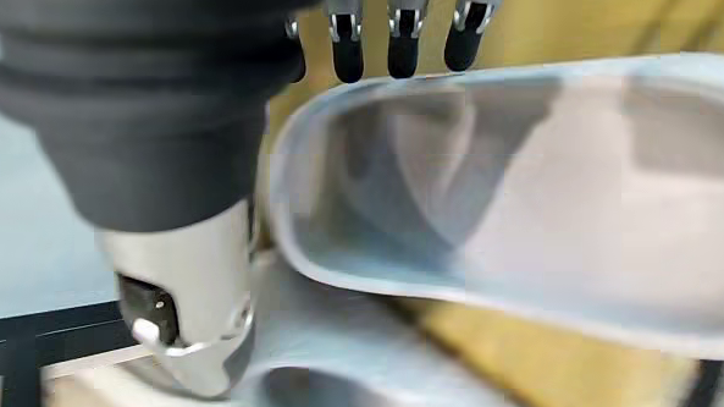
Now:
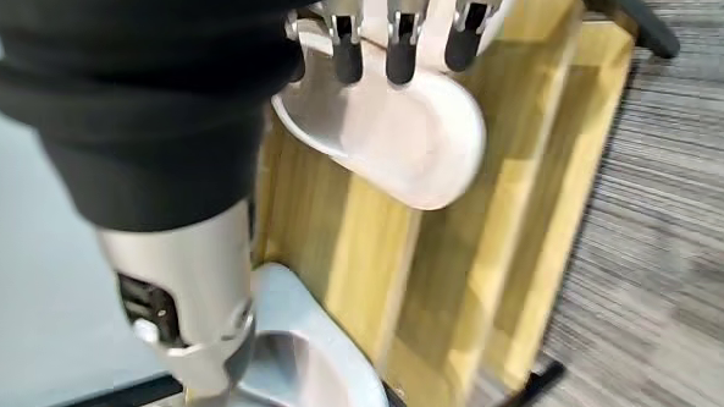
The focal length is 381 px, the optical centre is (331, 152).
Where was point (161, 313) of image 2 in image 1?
on the gripper
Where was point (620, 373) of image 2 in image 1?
out of view
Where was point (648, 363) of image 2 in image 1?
out of view
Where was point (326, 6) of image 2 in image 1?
on the gripper
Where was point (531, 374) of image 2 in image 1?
hidden
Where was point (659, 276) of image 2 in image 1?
out of view
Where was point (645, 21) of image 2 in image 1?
out of view
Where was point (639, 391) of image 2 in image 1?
out of view
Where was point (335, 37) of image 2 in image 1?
on the gripper
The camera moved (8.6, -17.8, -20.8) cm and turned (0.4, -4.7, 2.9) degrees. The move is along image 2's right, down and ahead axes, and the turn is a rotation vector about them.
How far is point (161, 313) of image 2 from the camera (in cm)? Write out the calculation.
In image 1: it moves with the camera, so can't triangulate
Depth: about 6.5 cm
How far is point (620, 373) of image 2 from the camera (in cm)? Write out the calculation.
In image 1: out of view, so can't triangulate
Depth: about 53.5 cm
